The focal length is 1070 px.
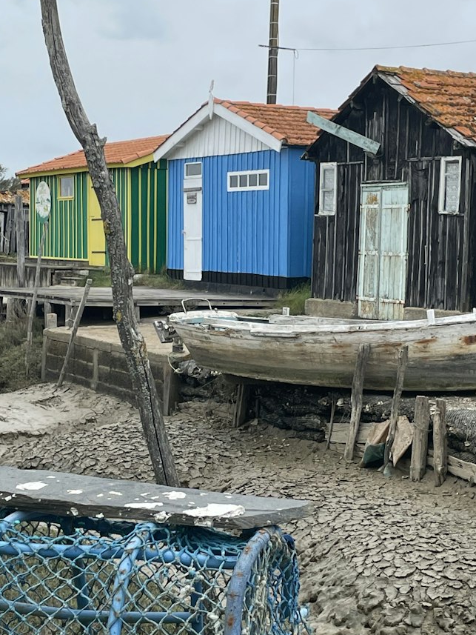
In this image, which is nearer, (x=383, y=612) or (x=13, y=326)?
(x=383, y=612)

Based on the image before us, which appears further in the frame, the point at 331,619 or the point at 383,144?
the point at 383,144

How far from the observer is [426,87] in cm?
1711

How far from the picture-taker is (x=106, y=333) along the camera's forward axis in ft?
59.7

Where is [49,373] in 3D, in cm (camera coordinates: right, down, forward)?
(-328, 98, 1864)

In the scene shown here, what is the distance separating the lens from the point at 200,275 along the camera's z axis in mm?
22501

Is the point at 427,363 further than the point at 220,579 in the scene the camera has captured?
Yes

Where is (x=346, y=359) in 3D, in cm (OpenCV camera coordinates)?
(124, 49, 1230)

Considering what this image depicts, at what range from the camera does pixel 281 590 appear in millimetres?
4413

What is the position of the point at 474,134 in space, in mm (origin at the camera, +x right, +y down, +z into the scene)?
(3501, -2708, 15956)

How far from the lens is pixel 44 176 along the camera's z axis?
2898 cm

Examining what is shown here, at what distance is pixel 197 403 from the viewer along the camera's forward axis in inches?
600

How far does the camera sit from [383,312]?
686 inches

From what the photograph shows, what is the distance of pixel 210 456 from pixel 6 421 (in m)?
4.52

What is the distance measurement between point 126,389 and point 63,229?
41.6ft

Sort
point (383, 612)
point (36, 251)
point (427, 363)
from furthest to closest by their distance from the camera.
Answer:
point (36, 251) → point (427, 363) → point (383, 612)

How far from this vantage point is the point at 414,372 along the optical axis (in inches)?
471

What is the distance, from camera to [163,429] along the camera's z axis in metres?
9.02

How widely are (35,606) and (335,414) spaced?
9.30 m

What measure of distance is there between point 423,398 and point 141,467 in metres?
3.89

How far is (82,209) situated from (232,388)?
1337cm

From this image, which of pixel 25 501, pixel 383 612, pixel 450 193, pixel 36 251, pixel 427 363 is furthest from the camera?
pixel 36 251

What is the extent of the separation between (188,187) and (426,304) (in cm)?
766
